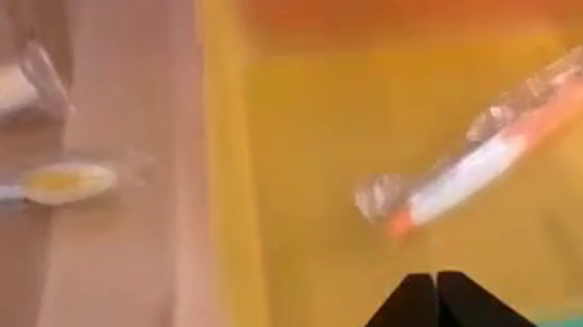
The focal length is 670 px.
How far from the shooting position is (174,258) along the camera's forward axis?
0.239 meters

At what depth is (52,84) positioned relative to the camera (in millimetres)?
299

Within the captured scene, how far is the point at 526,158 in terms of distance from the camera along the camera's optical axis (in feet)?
0.842

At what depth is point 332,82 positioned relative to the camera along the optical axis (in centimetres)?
29.2

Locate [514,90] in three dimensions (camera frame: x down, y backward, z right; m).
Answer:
(-0.031, -0.276, 0.096)

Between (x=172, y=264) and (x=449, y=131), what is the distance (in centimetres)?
12.1

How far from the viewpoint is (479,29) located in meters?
0.307

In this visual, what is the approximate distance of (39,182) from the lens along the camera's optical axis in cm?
25.1

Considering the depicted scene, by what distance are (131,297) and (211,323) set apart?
0.029m

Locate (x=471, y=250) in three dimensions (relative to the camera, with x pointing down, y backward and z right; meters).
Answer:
(0.031, -0.231, 0.065)

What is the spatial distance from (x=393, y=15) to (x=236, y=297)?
152 millimetres

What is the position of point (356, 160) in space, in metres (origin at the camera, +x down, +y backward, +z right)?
(-0.001, -0.262, 0.027)

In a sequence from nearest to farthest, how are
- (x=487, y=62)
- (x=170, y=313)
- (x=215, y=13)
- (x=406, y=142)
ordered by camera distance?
(x=170, y=313) < (x=215, y=13) < (x=406, y=142) < (x=487, y=62)

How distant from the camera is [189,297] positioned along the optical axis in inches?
8.99

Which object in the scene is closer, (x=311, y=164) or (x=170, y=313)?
(x=170, y=313)

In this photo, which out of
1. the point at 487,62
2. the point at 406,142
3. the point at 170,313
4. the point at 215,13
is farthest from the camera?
the point at 487,62

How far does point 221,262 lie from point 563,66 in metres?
0.169

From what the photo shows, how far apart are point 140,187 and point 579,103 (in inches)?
7.16

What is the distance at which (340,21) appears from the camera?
301 mm

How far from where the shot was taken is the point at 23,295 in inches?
9.16

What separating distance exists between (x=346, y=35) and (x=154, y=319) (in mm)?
154

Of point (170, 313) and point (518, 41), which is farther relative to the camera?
point (518, 41)

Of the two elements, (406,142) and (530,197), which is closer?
(530,197)
